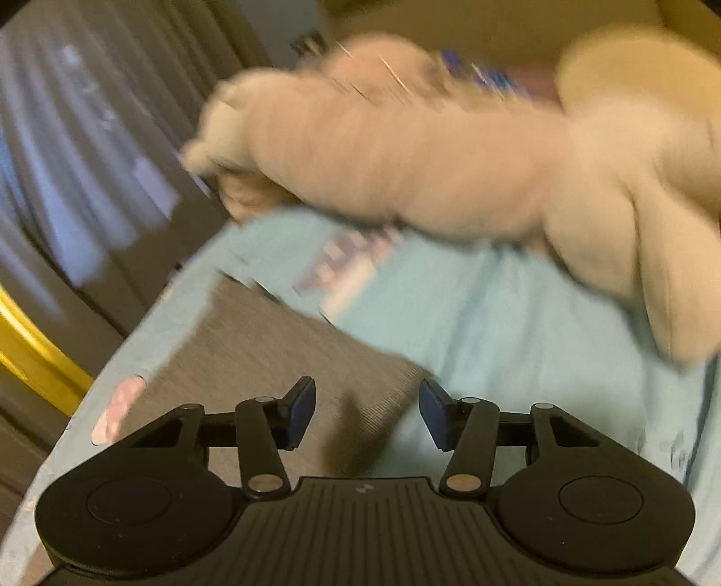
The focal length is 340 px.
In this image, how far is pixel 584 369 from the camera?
0.17 metres

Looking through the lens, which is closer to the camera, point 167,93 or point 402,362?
point 402,362

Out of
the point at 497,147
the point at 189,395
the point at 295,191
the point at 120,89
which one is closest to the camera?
the point at 497,147

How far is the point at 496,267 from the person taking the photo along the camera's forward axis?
0.25 meters

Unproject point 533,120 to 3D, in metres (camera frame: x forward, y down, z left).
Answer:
(0.188, -0.132, -0.119)

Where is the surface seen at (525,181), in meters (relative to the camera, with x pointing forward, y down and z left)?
(0.194, -0.084, -0.107)

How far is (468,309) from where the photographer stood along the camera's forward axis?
9.22 inches

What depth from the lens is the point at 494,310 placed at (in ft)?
0.74

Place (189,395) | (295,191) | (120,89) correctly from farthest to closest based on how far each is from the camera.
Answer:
(120,89)
(295,191)
(189,395)

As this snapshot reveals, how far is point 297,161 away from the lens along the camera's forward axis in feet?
1.05

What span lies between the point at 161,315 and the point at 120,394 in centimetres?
15.2

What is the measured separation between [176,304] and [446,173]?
43.3cm

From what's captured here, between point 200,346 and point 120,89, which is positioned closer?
point 200,346

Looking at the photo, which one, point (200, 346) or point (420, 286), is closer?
point (420, 286)

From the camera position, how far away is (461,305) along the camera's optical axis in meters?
0.24

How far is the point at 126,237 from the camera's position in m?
0.97

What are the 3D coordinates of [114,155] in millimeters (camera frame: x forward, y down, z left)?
(866, -546, 905)

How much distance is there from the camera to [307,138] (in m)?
0.30

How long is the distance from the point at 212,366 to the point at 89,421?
31.6cm

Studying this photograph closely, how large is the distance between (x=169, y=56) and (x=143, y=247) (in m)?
0.78

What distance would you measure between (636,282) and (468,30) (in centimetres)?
69.2

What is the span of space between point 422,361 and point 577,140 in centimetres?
18.2

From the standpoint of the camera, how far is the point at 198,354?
11.66 inches
